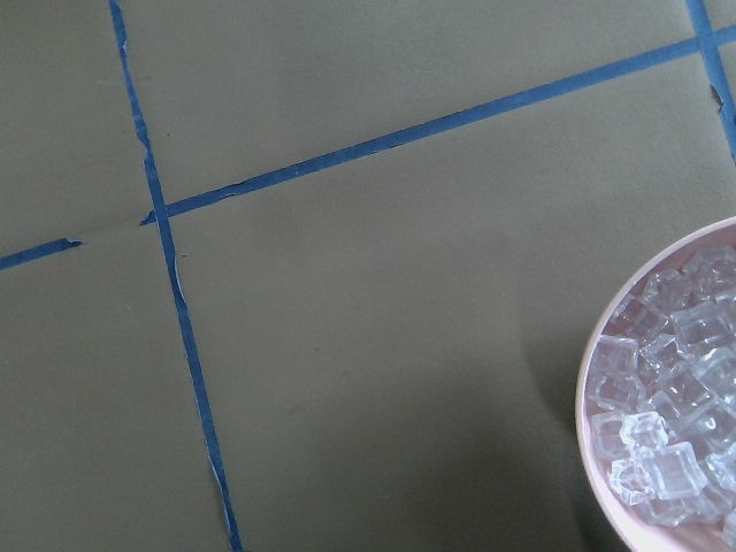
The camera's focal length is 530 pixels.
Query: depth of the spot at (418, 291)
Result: 37.9cm
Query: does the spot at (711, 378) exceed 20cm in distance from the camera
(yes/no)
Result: Yes
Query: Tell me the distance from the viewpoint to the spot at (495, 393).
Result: 36.8cm
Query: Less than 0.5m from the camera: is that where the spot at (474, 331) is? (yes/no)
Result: Yes
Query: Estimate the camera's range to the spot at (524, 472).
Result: 36.3cm
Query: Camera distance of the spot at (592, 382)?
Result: 30.5cm
